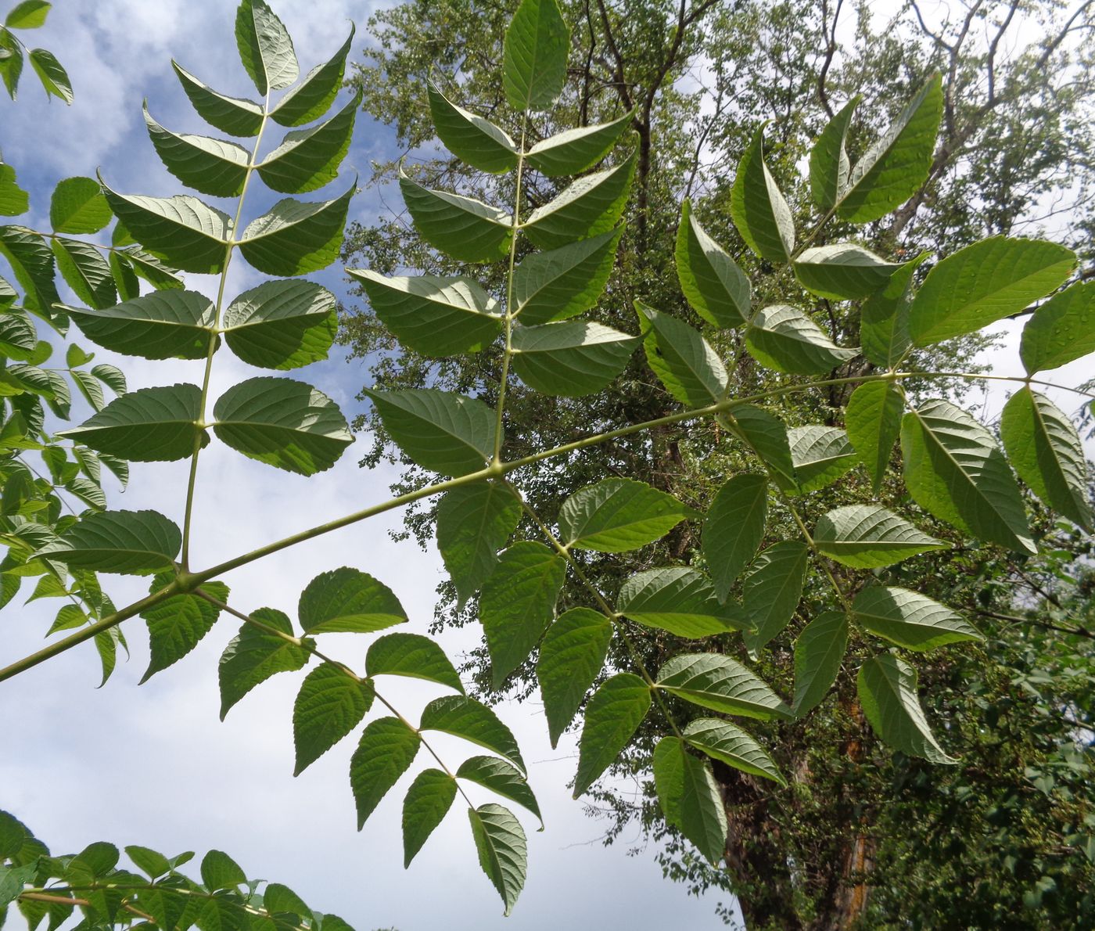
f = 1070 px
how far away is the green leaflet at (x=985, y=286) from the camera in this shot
About 55.6 cm.
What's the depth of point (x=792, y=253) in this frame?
About 59.5 cm.
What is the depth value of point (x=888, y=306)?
About 58.3 cm.
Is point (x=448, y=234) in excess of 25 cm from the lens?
Yep.
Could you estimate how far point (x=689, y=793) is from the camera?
About 60.7 cm.
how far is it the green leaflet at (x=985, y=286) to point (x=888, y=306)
About 5.0 cm.
